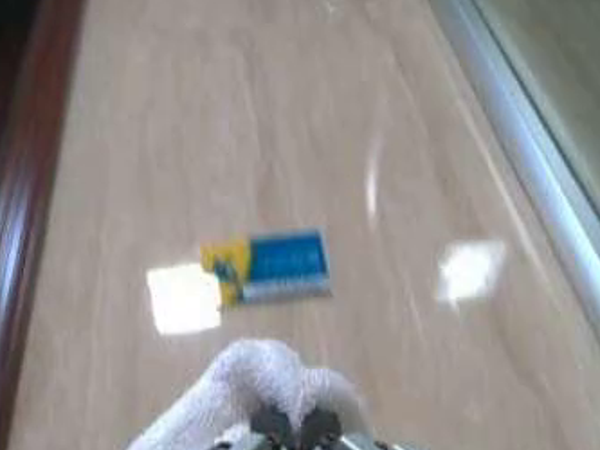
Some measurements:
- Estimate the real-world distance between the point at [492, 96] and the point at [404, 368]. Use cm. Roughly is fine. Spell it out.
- Thirty-two centimetres
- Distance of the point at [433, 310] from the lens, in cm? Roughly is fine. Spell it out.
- Fifty-four centimetres
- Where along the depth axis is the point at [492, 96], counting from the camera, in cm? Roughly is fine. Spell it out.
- Seventy centimetres
